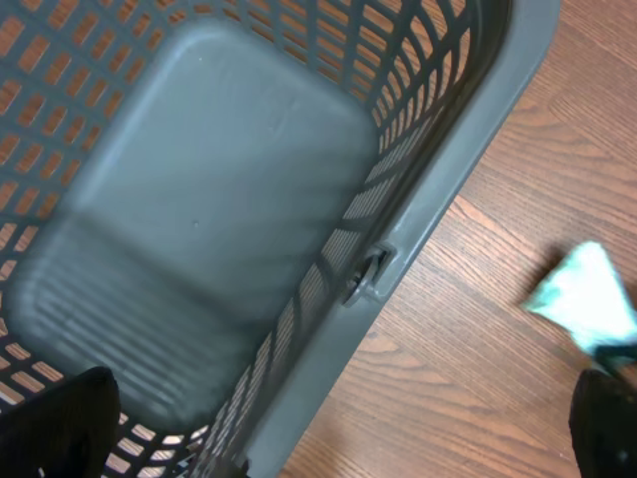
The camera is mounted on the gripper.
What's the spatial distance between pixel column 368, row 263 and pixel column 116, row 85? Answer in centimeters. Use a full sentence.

A straight line from pixel column 368, row 263 to pixel column 116, row 85 would be 34.2 centimeters long.

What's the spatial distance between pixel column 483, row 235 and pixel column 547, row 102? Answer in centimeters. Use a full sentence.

A straight line from pixel column 483, row 235 to pixel column 547, row 102 would be 15.3 centimeters long.

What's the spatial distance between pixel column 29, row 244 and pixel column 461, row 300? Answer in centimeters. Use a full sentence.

A straight line from pixel column 29, row 244 to pixel column 461, row 300 would be 41.9 centimeters long.

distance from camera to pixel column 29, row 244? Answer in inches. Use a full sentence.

The range from the camera to pixel column 29, row 244 is 16.3 inches.

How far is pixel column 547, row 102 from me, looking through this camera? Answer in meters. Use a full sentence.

Pixel column 547, row 102 lies at roughly 0.431 meters from the camera.

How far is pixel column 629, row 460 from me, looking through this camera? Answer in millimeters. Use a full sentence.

From the lens, pixel column 629, row 460 is about 64 millimeters away.

